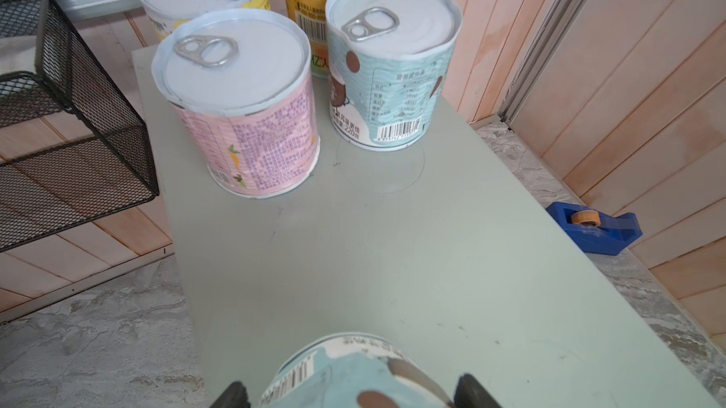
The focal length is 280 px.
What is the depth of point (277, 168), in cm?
16.1
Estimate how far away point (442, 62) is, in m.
0.15
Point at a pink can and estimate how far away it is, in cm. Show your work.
Position in the image: (231, 65)
Edge pixels: (191, 134), (310, 63)
Apparent size = sqrt((310 - 191)^2 + (134 - 63)^2) = 139 px
True size: about 6.5 cm
Depth = focal length * true size / apparent size = 280 * 6.5 / 139 = 13.1 cm
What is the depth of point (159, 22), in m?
0.16
